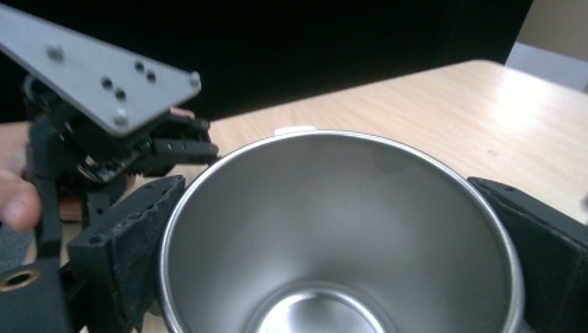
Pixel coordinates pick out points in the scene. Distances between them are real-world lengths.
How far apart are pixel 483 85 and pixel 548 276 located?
42.1 centimetres

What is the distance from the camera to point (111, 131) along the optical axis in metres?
0.125

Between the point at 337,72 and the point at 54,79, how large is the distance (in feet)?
2.777

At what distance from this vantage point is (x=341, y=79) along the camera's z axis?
91.8 cm

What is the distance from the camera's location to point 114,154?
16.9cm

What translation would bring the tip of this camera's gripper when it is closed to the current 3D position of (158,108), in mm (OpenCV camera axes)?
(-73, -34, 31)

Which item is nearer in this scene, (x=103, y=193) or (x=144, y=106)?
(x=144, y=106)

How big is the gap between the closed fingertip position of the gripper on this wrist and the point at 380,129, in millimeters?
236

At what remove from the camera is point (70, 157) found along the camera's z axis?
0.158 meters

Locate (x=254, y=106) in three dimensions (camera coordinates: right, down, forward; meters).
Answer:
(-0.107, -0.166, 0.833)

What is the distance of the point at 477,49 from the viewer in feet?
3.782

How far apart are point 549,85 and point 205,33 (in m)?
0.631

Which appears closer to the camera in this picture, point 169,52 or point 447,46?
point 169,52

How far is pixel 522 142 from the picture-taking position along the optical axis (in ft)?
0.978

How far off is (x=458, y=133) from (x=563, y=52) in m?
1.523

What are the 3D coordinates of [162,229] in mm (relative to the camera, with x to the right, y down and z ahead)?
(-31, 15, 72)

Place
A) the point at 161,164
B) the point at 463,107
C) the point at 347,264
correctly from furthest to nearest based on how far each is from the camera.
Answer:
the point at 463,107
the point at 161,164
the point at 347,264

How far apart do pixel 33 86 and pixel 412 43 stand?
3.393 ft

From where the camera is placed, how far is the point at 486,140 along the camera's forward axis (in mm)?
303

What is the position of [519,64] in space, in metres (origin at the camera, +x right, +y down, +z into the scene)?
(1.350, -0.608, 1.787)

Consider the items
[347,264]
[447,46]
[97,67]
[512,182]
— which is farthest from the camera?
[447,46]

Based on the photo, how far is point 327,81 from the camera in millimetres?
896

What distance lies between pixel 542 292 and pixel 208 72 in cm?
75.0

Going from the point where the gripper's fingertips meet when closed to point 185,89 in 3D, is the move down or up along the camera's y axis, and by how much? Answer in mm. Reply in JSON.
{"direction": "up", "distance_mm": 47}

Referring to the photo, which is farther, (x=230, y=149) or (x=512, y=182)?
(x=230, y=149)

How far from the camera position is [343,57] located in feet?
2.872

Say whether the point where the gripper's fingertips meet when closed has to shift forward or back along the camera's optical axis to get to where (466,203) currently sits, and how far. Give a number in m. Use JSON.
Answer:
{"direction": "back", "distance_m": 0.033}
